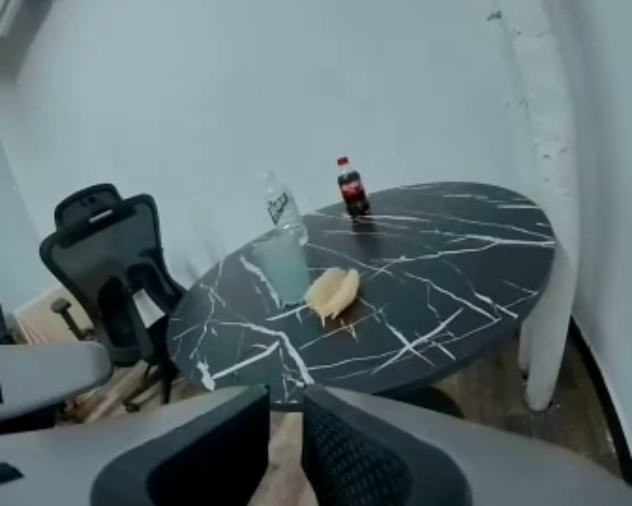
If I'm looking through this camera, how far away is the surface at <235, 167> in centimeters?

around 123 centimeters

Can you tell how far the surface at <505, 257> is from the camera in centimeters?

around 36 centimeters

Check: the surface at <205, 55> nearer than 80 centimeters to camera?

no

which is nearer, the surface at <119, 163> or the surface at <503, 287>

the surface at <503, 287>

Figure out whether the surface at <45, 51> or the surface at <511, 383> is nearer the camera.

the surface at <511, 383>

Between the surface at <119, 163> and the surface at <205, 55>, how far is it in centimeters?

around 87 centimeters

